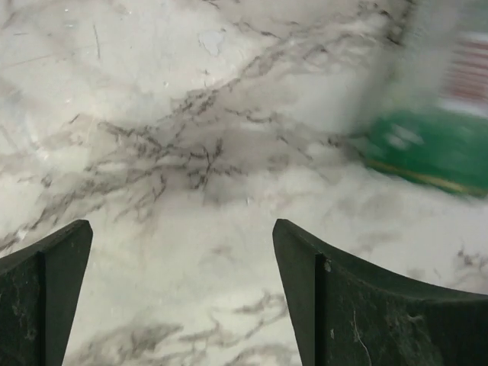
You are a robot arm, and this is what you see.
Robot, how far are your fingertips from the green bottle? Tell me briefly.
About 0.186 m straight-line.
